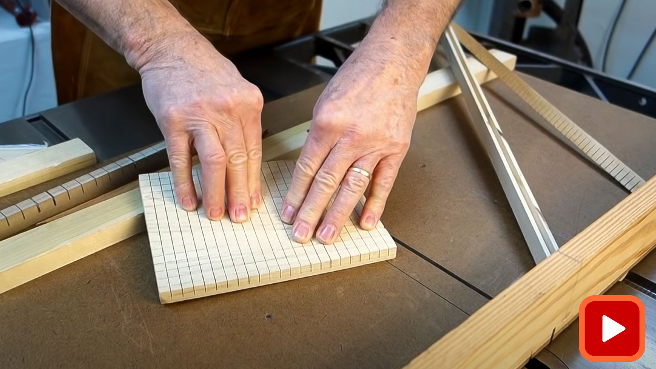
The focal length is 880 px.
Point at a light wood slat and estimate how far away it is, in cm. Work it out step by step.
Location: (551, 113)
Opposite edges: (451, 26), (638, 188)
Apparent size = √((638 - 451)² + (188 - 26)²) = 247 px
Actual size ≈ 27.0 cm
Depth = focal length × actual size / apparent size = 880 × 27.0 / 247 = 96.2 cm
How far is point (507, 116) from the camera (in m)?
0.99
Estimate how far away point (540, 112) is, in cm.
96.4
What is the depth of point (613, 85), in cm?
111.1
